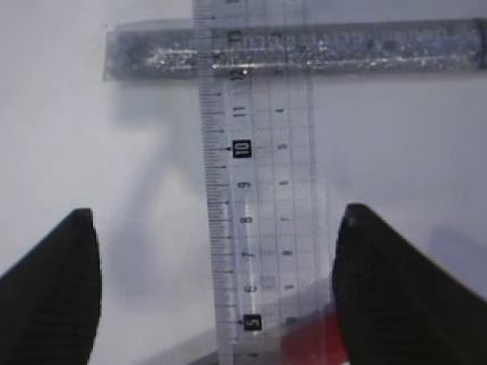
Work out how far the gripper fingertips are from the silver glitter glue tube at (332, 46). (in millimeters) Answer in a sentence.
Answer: The distance separating the silver glitter glue tube at (332, 46) from the fingertips is 57 mm.
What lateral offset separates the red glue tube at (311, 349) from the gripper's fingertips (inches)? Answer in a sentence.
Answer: The off-center distance of the red glue tube at (311, 349) from the gripper centerline is 1.1 in right.
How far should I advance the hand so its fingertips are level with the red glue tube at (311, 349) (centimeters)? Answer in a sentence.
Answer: Ignoring sideways offset, the red glue tube at (311, 349) is ahead of the fingertips along the gripper's axis by 2.0 cm.
